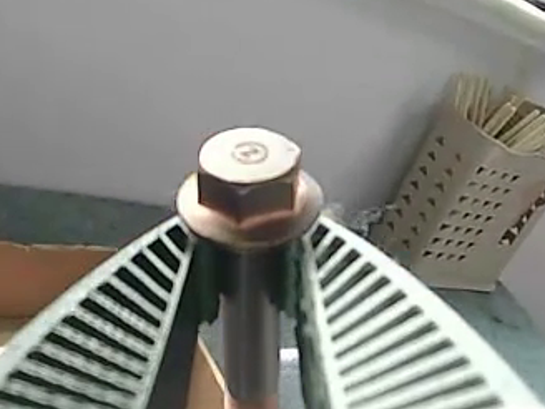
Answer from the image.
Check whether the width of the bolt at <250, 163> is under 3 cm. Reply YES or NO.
YES

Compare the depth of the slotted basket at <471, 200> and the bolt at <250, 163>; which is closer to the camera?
That's the bolt.

